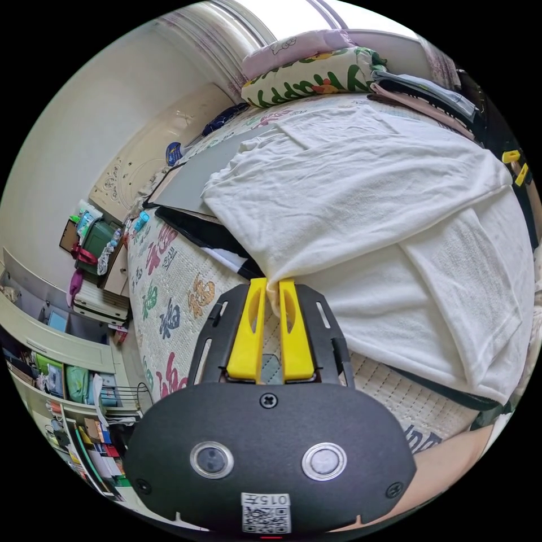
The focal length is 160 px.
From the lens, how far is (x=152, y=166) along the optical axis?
2059 mm

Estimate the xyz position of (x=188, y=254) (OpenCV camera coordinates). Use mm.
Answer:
(-327, -85, 563)

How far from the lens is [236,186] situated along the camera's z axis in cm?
52.0

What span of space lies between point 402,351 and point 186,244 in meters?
0.75

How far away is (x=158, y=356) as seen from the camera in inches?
18.01

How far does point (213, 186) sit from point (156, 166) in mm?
3043

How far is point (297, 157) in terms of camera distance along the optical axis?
42.7cm

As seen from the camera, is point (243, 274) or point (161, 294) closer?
point (243, 274)

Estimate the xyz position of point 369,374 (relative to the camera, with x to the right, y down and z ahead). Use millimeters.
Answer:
(171, 172, 218)

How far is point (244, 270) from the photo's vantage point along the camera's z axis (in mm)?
380

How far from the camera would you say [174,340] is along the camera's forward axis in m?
0.44

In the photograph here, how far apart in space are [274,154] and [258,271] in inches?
20.07

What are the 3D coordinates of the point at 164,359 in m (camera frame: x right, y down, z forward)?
(-0.382, 0.292, 0.435)

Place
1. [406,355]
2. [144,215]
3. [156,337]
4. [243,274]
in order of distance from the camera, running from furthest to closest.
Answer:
[144,215] > [156,337] > [243,274] > [406,355]

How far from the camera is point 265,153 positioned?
55.6 centimetres

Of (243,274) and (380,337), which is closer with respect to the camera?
(380,337)

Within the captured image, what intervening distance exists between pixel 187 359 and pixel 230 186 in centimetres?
60.6

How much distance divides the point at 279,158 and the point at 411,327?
64.1 cm

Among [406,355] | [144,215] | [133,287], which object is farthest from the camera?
[144,215]

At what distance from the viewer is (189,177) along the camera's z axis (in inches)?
42.41

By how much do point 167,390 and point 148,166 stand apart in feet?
11.73

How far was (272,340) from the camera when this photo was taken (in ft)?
1.00

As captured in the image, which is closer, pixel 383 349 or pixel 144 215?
pixel 383 349
